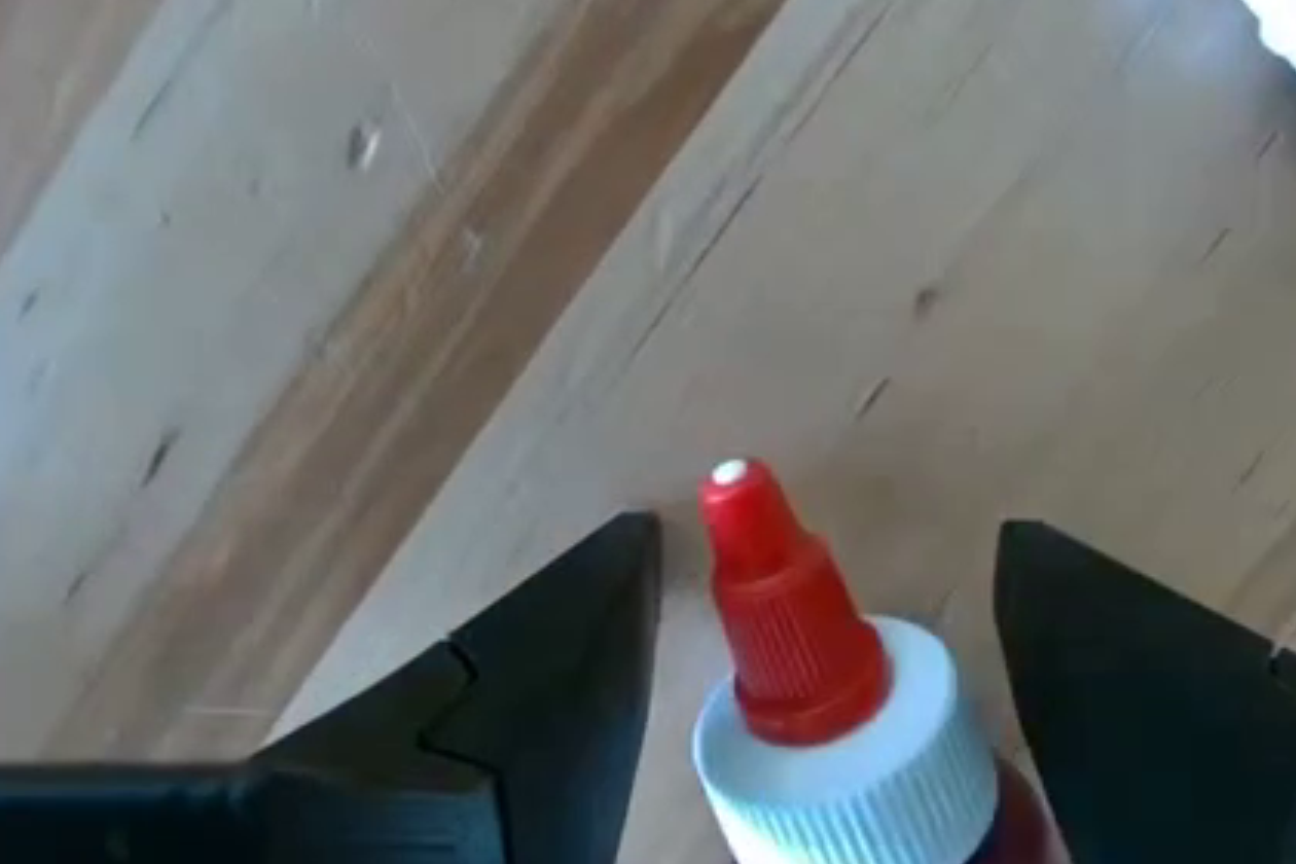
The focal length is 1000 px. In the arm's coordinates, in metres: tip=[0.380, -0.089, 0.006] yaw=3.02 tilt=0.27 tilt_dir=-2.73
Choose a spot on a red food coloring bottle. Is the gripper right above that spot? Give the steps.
Red food coloring bottle: pixel (840, 760)
Going straight down, the gripper lands at: (845, 571)
Offset right in the image ≈ -0.007 m
Offset up in the image ≈ -0.012 m
Image right, in the arm's axes = (cos(yaw), sin(yaw)) = (cos(3.02), sin(3.02)) = (-0.993, 0.121)
Image up, in the arm's axes = (-sin(yaw), cos(yaw)) = (-0.121, -0.993)
Move = offset right × image right + offset up × image up = -0.007 × (-0.993, 0.121) + (-0.012) × (-0.121, -0.993) = (0.008, 0.011) m
Goal = tip + move = (0.380, -0.089) + (0.008, 0.011) = (0.388, -0.078) m
Length of the move = √(0.008² + 0.011²) = 0.014 m
Lined up (within 0.02 m)? 0.014 < 0.02, so yes
